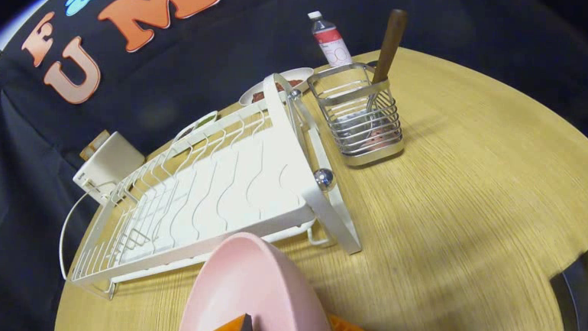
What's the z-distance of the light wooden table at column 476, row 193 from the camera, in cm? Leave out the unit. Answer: 16.6
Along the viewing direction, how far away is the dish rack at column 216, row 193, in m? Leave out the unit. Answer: 0.318
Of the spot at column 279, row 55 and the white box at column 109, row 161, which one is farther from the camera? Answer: spot at column 279, row 55
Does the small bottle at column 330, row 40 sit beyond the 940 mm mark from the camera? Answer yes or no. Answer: no
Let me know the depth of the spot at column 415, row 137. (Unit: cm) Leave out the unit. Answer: 25.1
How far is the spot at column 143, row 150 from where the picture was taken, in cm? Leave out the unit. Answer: 82.4
